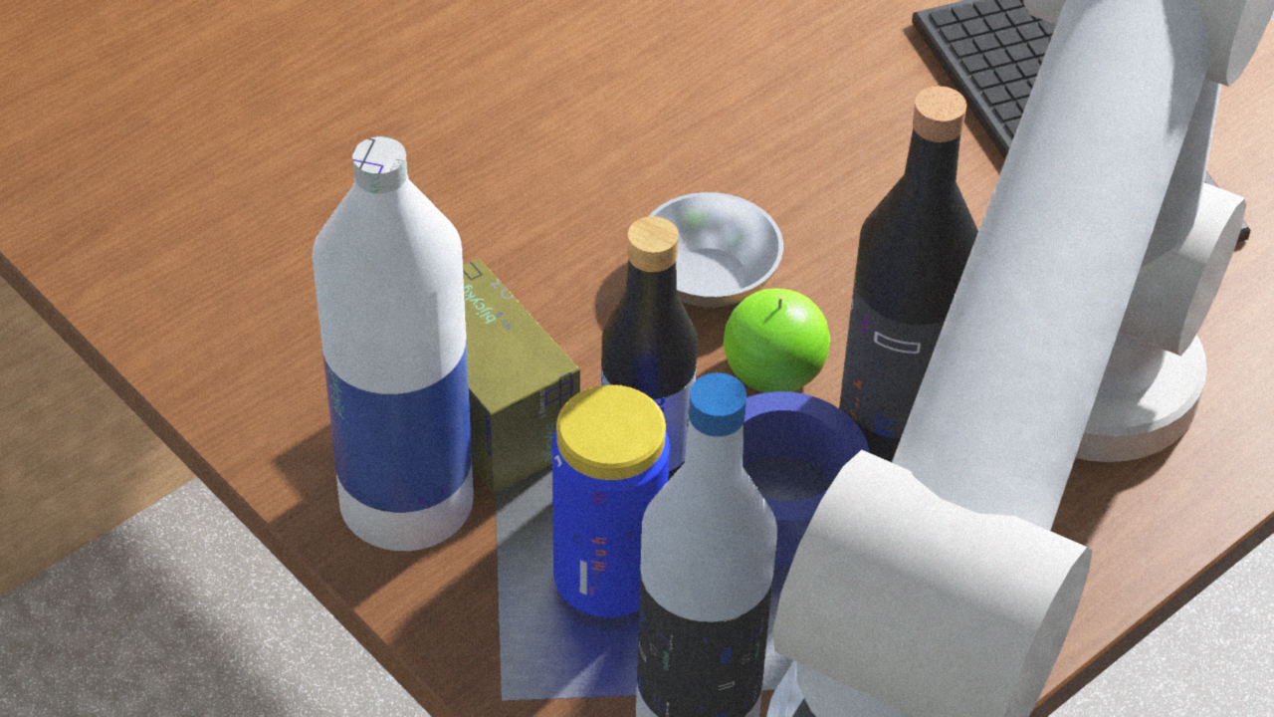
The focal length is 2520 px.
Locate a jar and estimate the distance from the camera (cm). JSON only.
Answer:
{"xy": [604, 495], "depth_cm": 150.1}

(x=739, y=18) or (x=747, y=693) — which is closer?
(x=747, y=693)

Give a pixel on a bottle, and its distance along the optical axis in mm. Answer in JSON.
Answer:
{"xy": [394, 357], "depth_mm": 1493}

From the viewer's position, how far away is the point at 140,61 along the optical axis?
1942 mm

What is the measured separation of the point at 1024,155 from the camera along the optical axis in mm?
1295

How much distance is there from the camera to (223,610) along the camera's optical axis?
274.7cm

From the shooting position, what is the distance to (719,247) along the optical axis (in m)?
1.814

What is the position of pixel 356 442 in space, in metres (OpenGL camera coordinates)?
(-0.174, -0.052, -1.562)

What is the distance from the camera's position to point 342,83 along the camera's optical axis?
1.930m

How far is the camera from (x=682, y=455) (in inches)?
64.10

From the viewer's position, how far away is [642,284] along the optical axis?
59.70 inches

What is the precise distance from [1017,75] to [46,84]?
741 millimetres

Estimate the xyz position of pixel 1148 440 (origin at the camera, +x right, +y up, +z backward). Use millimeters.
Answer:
(340, -55, -1679)

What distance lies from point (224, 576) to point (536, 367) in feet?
4.052

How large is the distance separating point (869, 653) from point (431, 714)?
47.1cm

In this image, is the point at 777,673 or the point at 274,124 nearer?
the point at 777,673

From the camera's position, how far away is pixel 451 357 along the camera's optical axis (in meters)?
1.522

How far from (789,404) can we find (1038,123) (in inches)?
15.83

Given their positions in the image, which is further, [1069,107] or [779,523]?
[779,523]
